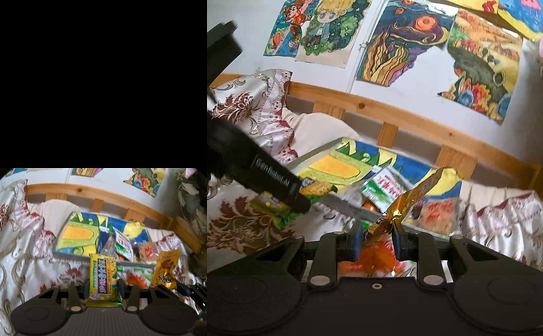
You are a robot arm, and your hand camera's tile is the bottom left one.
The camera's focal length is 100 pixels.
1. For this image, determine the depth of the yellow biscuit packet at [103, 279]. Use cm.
~14.9 cm.
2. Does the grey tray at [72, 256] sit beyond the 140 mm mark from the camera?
Yep.
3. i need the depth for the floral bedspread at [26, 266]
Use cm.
~18.4 cm.
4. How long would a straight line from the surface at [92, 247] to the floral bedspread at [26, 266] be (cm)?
~22.1 cm.
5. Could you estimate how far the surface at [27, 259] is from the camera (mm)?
~196 mm.
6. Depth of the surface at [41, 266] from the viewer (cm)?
~22.2 cm.
